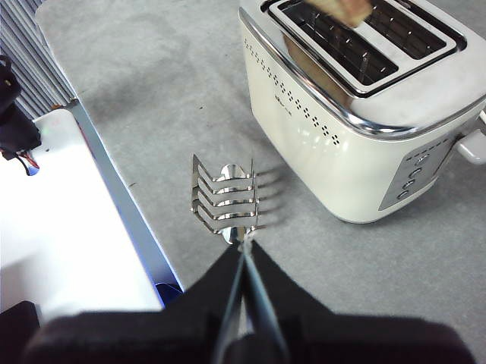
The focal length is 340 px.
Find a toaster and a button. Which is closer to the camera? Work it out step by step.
Toaster: pixel (367, 108), depth ≈ 26.6 cm
Button: pixel (422, 159), depth ≈ 29.9 cm
Compare the depths: 26.6 < 29.9
Closer: toaster
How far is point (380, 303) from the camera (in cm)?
35.9
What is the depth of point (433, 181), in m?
0.38
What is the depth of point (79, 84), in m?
0.58
